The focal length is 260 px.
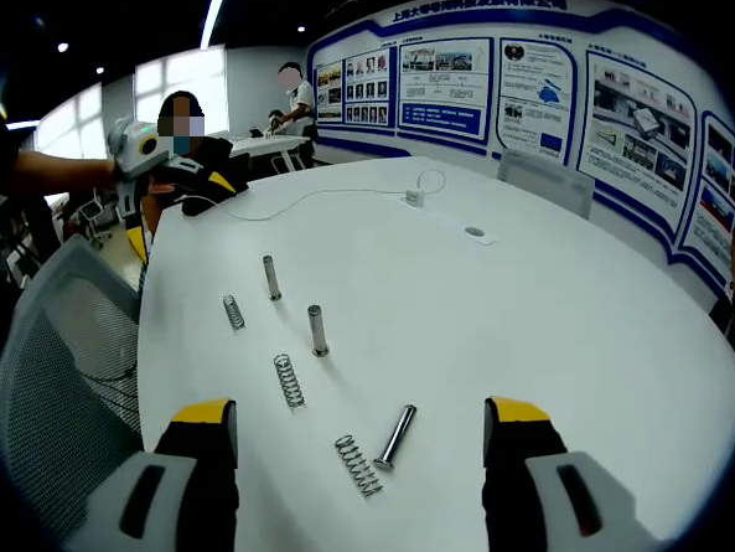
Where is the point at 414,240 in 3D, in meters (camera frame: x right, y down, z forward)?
(0.082, -0.063, 0.450)

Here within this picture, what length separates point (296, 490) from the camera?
13.8cm

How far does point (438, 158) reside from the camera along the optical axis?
8.145 ft

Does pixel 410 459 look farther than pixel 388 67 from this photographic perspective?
No

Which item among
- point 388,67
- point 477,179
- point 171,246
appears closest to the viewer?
point 171,246

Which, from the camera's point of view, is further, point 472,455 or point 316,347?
point 316,347

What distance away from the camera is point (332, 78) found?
10.618 feet

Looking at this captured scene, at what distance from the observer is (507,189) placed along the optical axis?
82.6cm

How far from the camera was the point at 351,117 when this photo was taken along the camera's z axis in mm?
3325

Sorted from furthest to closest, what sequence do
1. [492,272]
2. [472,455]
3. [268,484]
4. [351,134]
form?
[351,134] > [492,272] > [472,455] > [268,484]

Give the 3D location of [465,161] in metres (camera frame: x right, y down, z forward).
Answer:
(0.944, -1.097, 2.229)

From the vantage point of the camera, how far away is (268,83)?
3461 millimetres

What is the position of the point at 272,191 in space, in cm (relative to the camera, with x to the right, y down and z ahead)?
(-27.5, -24.5, 69.6)

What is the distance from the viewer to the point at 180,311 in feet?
0.94

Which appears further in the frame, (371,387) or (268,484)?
(371,387)

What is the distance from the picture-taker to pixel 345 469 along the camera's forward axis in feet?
0.51

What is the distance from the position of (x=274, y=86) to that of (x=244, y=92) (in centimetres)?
55.2

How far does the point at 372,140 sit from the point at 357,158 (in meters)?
0.49

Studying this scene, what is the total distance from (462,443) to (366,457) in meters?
0.08

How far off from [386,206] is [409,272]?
0.854 feet

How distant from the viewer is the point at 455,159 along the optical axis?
2309 mm

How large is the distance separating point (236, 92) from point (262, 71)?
1.972 feet

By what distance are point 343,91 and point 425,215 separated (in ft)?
12.30
